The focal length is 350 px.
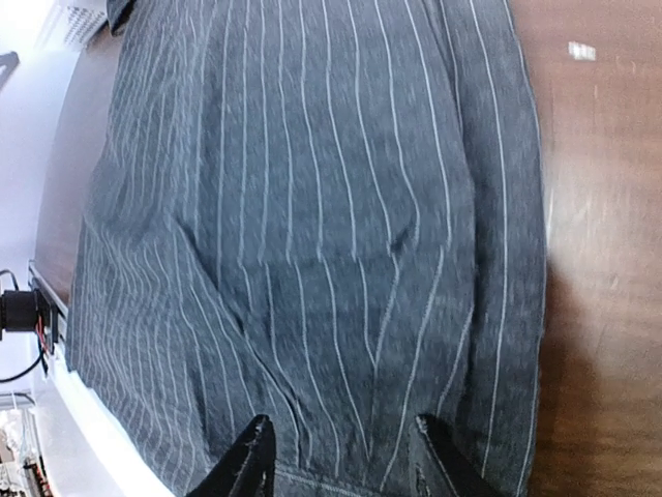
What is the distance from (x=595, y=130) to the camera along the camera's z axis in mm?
78

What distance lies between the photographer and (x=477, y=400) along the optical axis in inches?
3.42

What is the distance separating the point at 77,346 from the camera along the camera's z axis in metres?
0.237

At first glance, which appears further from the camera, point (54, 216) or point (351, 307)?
point (54, 216)

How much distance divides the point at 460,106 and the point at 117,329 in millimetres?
230

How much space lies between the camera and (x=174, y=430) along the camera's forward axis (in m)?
0.157

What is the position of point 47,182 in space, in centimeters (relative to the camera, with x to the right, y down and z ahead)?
(-50.8, -11.2, 46.4)

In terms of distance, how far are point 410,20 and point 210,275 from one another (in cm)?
12.5

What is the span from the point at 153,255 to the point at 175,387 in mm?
70

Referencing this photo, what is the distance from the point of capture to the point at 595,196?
78mm

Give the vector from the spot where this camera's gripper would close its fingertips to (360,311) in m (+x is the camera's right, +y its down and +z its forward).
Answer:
(0.006, -0.035, 0.015)

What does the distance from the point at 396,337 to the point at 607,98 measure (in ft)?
0.318

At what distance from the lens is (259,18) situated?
0.480 feet

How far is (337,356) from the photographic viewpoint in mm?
110

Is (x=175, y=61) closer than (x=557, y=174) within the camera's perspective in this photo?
No

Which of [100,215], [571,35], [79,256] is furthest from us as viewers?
[79,256]

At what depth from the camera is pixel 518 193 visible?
86 millimetres

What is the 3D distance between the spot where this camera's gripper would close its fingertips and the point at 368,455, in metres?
0.021

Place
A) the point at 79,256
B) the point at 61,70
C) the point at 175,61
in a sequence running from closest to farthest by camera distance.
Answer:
the point at 175,61 → the point at 79,256 → the point at 61,70

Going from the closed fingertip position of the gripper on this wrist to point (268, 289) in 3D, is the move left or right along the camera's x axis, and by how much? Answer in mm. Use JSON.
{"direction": "left", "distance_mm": 26}

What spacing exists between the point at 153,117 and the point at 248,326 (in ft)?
0.532

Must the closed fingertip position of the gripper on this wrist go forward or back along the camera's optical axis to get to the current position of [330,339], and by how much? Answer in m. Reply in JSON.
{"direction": "forward", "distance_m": 0.020}

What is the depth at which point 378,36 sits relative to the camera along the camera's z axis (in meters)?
0.107

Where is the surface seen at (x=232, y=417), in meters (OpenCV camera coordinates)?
(-0.045, 0.074, 0.135)

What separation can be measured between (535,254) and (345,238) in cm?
5.7

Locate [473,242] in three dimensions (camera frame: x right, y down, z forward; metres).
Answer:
(0.037, -0.001, 0.090)

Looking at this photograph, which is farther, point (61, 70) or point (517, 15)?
point (61, 70)
